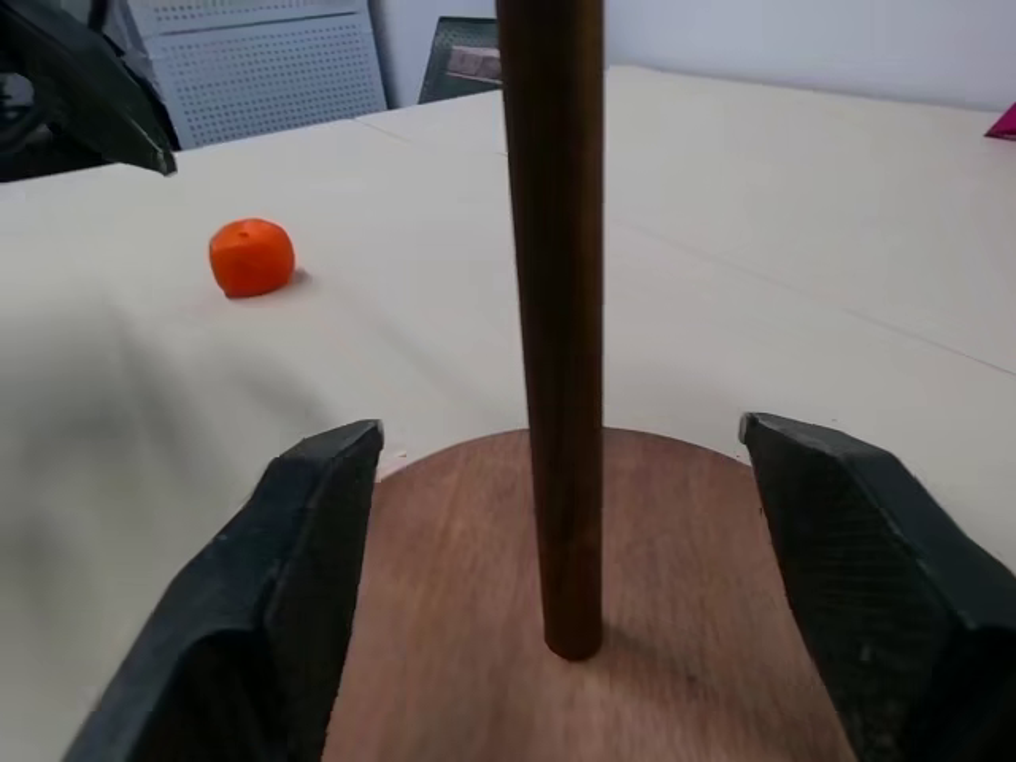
- the small orange fruit near (251, 254) z distance from camera: 12 inches
